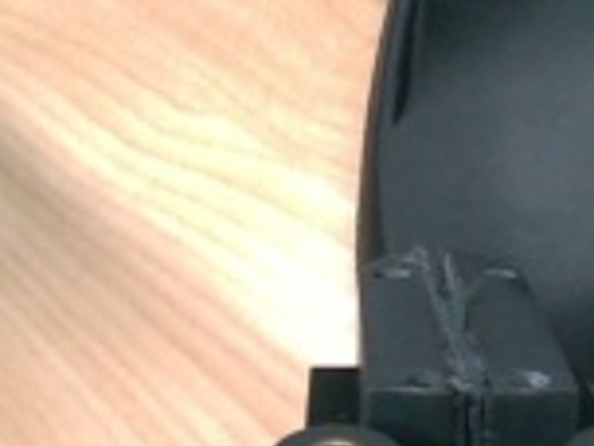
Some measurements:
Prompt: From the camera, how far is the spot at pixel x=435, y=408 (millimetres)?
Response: Looking through the camera, the spot at pixel x=435, y=408 is about 76 millimetres away.

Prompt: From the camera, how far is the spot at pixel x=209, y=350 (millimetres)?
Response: Looking through the camera, the spot at pixel x=209, y=350 is about 195 millimetres away.

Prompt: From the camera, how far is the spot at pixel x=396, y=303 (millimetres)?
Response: Looking through the camera, the spot at pixel x=396, y=303 is about 95 millimetres away.

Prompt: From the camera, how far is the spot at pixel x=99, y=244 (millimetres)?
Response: Looking through the camera, the spot at pixel x=99, y=244 is about 230 millimetres away.

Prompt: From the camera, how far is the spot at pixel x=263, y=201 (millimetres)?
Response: Looking through the camera, the spot at pixel x=263, y=201 is about 221 millimetres away.

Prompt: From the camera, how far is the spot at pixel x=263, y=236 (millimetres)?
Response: Looking through the camera, the spot at pixel x=263, y=236 is about 213 millimetres away.

